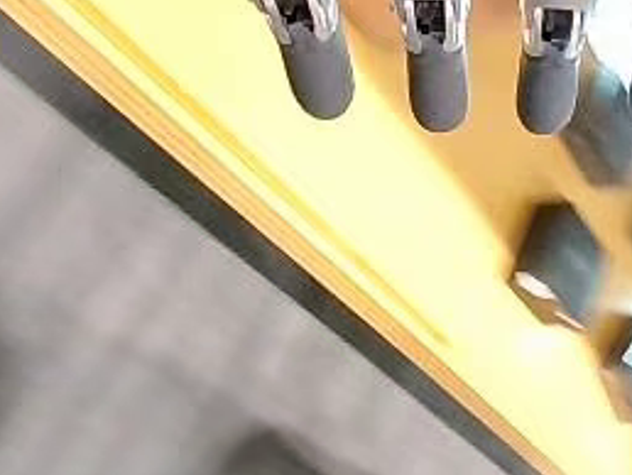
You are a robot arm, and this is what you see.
farther target (point column 189, row 329, point column 295, row 69) = Point column 189, row 329.
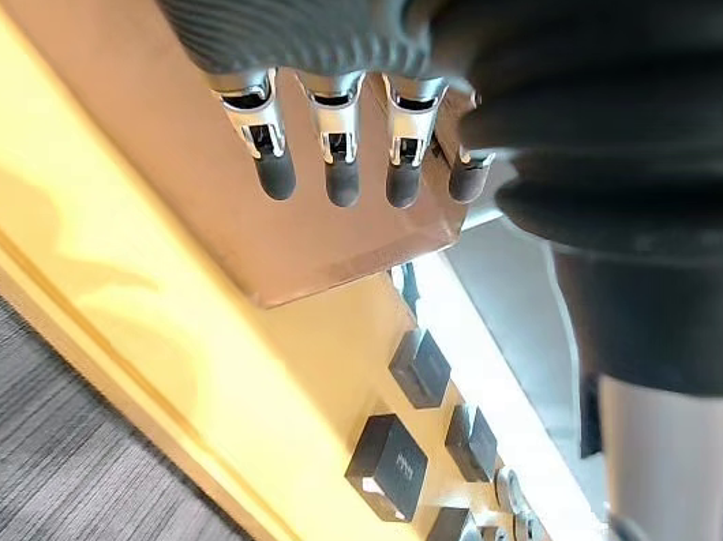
farther target (point column 289, row 162, point column 167, row 139) = Point column 167, row 139.
